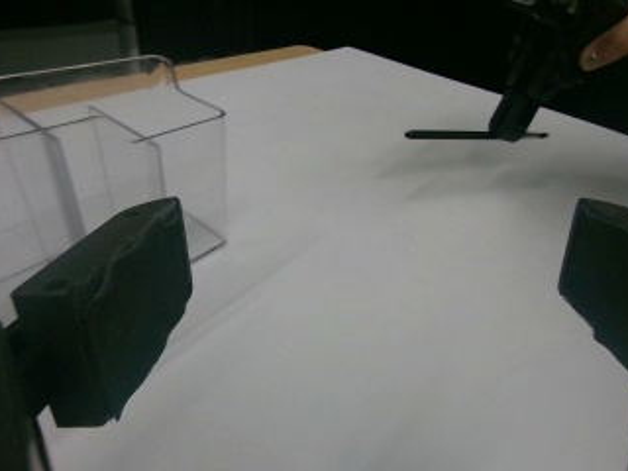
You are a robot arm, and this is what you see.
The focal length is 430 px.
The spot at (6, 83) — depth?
0.197 m
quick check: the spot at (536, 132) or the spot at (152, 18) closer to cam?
the spot at (536, 132)
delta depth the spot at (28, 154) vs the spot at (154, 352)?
0.082 m
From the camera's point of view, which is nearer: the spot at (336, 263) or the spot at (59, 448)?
the spot at (59, 448)
